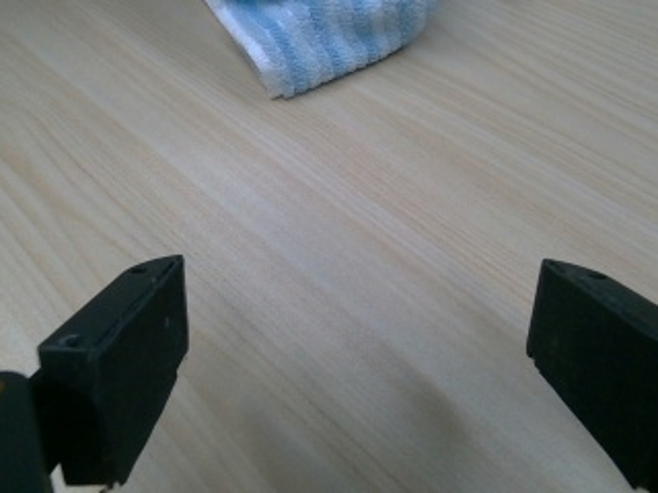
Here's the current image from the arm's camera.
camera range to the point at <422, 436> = 0.121 metres
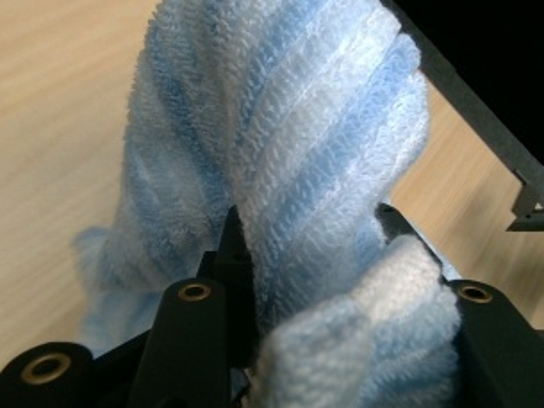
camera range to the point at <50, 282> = 0.216 metres
